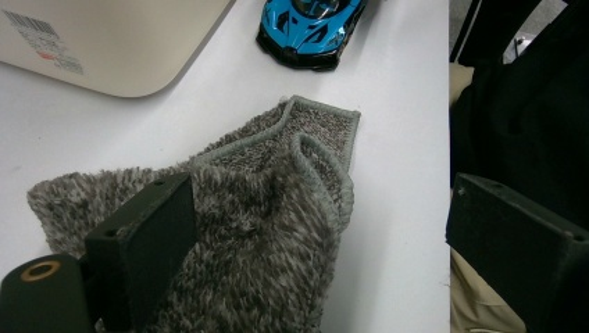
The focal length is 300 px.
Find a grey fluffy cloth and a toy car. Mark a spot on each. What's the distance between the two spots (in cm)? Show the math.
Grey fluffy cloth: at (272, 182), depth ≈ 14.6 cm
Toy car: at (307, 27), depth ≈ 21.9 cm
Gap in the image plane ≈ 11.1 cm
Depth gap = 21.9 - 14.6 = 7.3 cm
Total distance = √(gap in the image plane² + depth gap²) = √(11.1² + 7.3²) = 13.3 cm
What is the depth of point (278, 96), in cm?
21.5
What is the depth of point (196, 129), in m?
0.197
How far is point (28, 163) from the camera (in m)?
0.177
